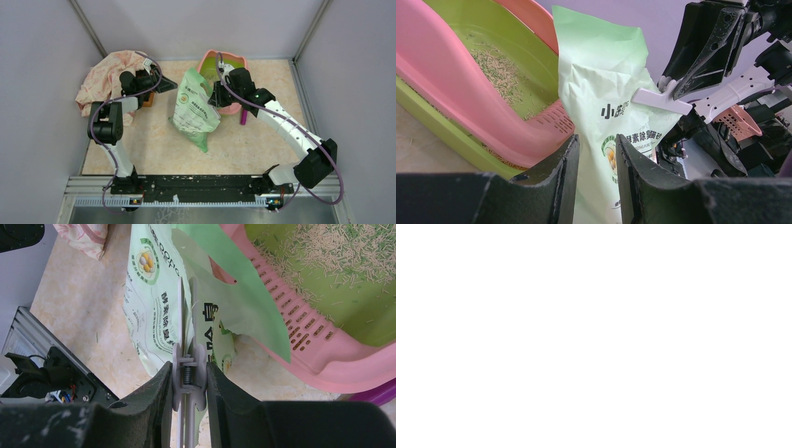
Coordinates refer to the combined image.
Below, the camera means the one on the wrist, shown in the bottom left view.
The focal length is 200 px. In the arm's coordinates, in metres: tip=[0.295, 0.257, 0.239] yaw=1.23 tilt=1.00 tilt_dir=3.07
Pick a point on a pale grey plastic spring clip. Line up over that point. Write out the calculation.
Pale grey plastic spring clip: at (186, 364)
Where the gripper would land: (192, 365)
Offset right in the picture ≈ 0.002 m
Offset up in the picture ≈ 0.002 m
Picture right, in the arm's axes = (cos(yaw), sin(yaw)) = (cos(1.23), sin(1.23)) = (0.334, 0.942)
Picture up, in the arm's axes = (-sin(yaw), cos(yaw)) = (-0.942, 0.334)
Move = offset right × picture right + offset up × picture up = 0.002 × (0.334, 0.942) + 0.002 × (-0.942, 0.334) = (-0.001, 0.003) m
Goal = tip + move = (0.295, 0.257) + (-0.001, 0.003) = (0.294, 0.260) m
Distance to move = √((-0.001)² + 0.003²) = 0.003 m
Lined up before moving (within 0.02 m)? 0.003 < 0.02, so yes
